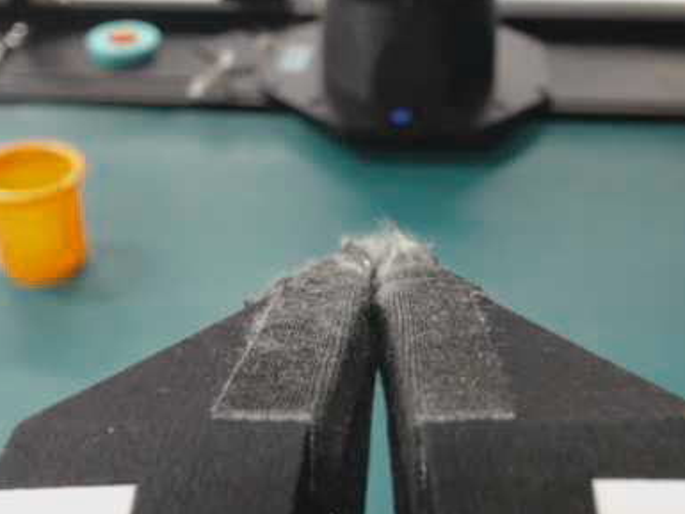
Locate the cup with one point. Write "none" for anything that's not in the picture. (31, 208)
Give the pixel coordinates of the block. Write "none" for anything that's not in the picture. none
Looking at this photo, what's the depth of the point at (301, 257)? 65.8cm or so.
